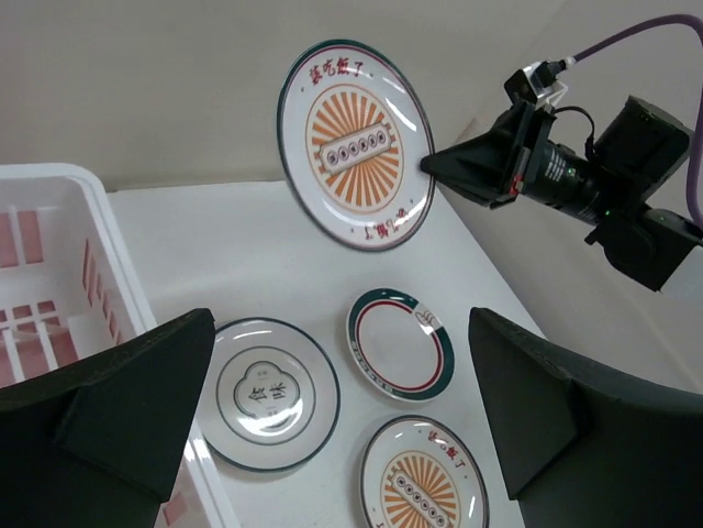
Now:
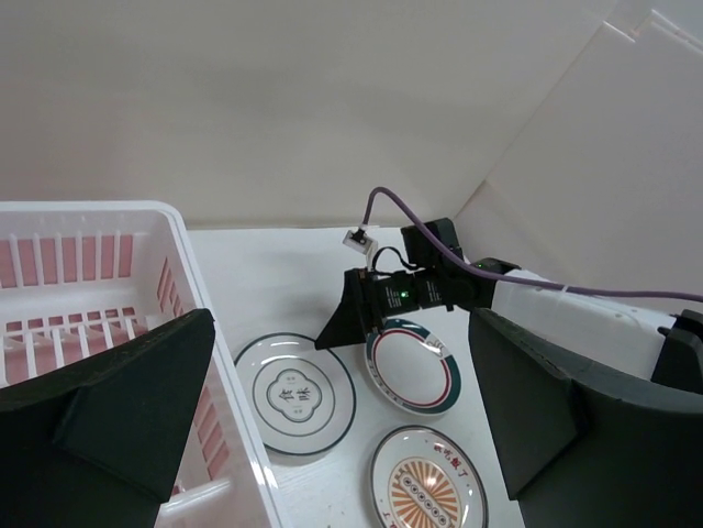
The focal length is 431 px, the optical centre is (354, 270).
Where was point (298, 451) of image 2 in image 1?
[275, 465]
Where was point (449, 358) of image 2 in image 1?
[441, 330]
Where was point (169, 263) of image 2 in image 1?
[91, 244]
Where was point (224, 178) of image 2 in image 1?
[163, 124]
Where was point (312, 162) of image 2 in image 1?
[275, 101]
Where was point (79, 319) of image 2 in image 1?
out of view
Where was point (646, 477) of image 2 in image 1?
on the gripper
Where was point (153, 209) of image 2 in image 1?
[59, 176]
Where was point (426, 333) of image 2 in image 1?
[414, 303]
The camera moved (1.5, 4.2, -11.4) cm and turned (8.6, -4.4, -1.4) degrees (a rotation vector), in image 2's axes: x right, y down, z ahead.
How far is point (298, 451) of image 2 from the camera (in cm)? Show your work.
Match in image 1: (275, 465)
Lens distortion: small
Without the rotation = (275, 465) rotated by (-8.6, 4.4, 1.4) degrees = (298, 544)
Parallax in y = 544 − 451 = 93 px
Pixels from centre = 544 − 270 = 274 px
Depth = (focal length × move down − pixels from centre × move ahead) ÷ parallax = (431 × 4.2 − 274 × (-11.4)) ÷ 93 = (1810.2 − (-3123.6)) ÷ 93 = 4933.8 ÷ 93 = 53.1 cm
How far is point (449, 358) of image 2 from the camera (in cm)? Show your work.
Match in image 1: (441, 330)
Lens distortion: small
Without the rotation = (441, 330) rotated by (-8.6, 4.4, 1.4) degrees = (477, 402)
Parallax in y = 402 − 358 = 44 px
Pixels from centre = 402 − 270 = 132 px
Depth = (focal length × move down − pixels from centre × move ahead) ÷ parallax = (431 × 4.2 − 132 × (-11.4)) ÷ 44 = (1810.2 − (-1504.8)) ÷ 44 = 3315 ÷ 44 = 75.3 cm
